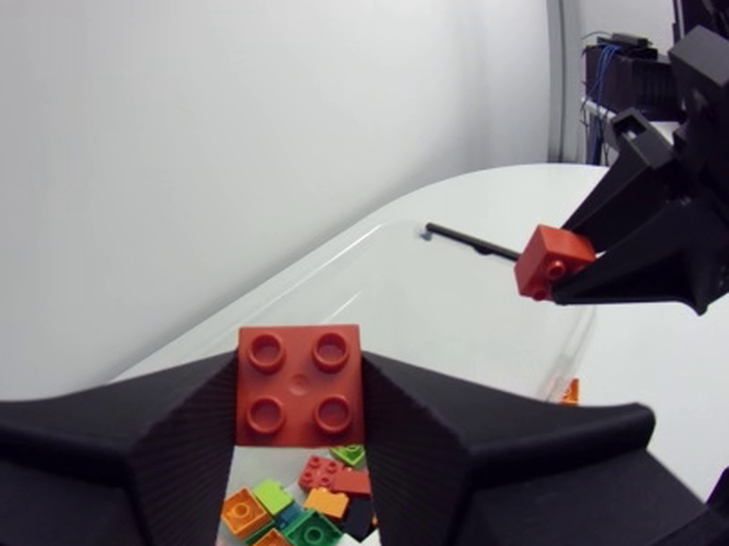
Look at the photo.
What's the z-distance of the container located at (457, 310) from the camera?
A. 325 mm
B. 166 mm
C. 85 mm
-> A
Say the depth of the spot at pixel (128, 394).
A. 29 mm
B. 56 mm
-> B
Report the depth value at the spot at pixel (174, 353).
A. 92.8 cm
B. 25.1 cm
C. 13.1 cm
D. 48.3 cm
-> D
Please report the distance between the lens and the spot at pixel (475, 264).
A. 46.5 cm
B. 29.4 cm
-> B
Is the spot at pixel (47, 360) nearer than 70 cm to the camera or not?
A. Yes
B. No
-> A
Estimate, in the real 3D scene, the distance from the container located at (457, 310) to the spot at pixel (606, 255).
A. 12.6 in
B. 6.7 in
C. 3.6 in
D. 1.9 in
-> B
